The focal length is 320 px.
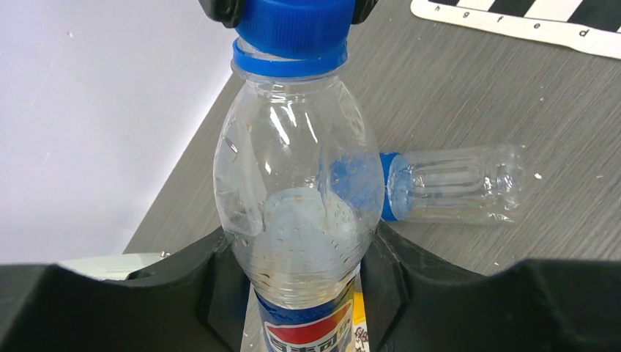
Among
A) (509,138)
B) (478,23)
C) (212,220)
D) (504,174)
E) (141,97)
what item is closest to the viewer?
(504,174)

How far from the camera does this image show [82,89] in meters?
0.50

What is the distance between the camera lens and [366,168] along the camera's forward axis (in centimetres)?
9.4

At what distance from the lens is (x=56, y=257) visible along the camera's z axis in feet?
2.03

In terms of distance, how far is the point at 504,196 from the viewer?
22.6 centimetres

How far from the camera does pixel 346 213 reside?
9.2cm

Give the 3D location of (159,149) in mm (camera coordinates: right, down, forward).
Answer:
(-298, -54, 621)

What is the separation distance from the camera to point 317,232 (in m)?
0.09

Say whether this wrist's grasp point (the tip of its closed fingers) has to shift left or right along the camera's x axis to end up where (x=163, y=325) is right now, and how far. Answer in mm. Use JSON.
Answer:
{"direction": "left", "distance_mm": 23}

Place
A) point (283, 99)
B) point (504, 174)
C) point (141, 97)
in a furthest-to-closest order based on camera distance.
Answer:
point (141, 97) → point (504, 174) → point (283, 99)

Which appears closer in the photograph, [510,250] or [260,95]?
[260,95]

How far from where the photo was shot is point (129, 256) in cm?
47.0

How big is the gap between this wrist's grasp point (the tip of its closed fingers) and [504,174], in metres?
0.17

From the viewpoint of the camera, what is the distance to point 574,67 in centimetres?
26.7

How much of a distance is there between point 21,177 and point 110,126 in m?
0.16

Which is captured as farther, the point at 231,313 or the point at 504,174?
the point at 504,174

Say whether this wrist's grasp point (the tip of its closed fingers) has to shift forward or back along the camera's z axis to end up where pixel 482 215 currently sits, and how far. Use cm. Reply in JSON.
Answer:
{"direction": "forward", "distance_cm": 9.2}

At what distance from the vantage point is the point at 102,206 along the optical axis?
61.7 cm

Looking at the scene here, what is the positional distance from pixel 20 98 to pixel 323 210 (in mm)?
591

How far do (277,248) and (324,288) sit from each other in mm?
23

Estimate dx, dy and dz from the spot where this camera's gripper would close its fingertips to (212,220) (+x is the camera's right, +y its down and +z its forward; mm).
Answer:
(-157, 52, 364)

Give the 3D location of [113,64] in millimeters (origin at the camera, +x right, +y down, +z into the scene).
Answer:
(-319, -182, 507)

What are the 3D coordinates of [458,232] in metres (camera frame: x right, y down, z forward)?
(0.134, 0.051, 0.286)

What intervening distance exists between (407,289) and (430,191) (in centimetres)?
20.7

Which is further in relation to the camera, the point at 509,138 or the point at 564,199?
the point at 509,138

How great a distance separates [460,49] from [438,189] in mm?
176

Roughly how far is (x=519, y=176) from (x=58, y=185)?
0.69 m
